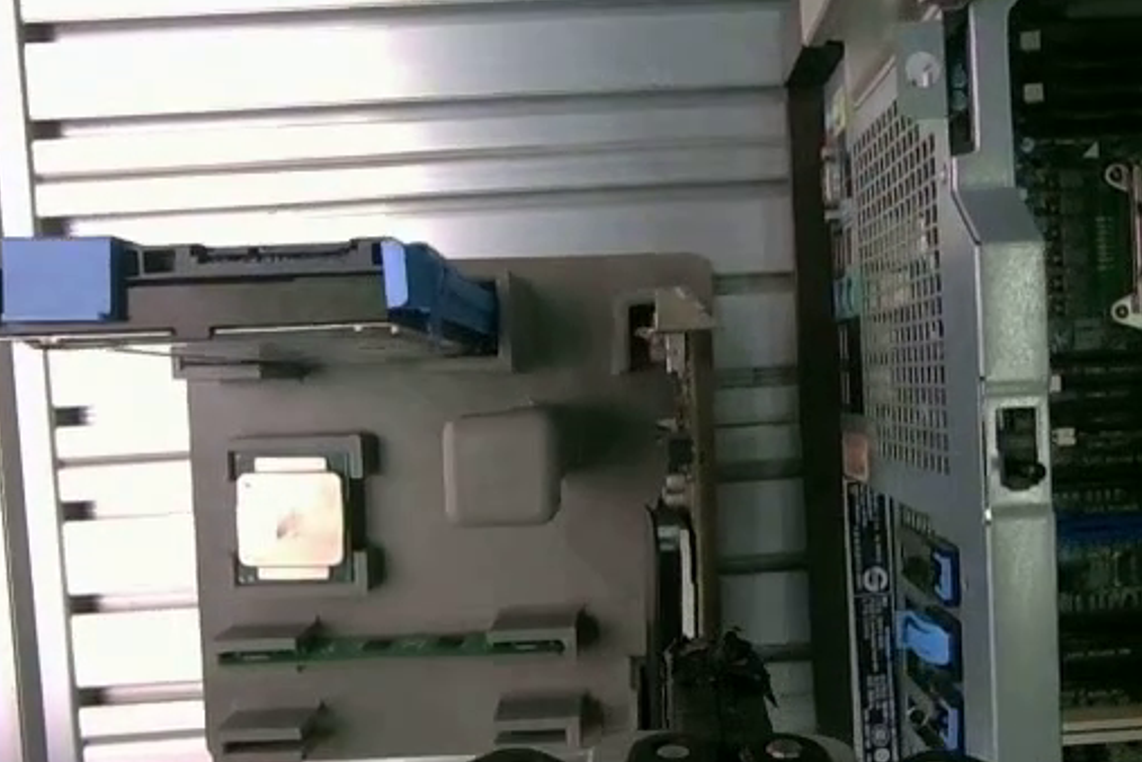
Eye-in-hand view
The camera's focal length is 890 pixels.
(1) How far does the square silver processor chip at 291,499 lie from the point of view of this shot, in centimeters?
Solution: About 35.2 centimeters
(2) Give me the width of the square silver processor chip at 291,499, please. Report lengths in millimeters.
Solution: About 42 millimeters
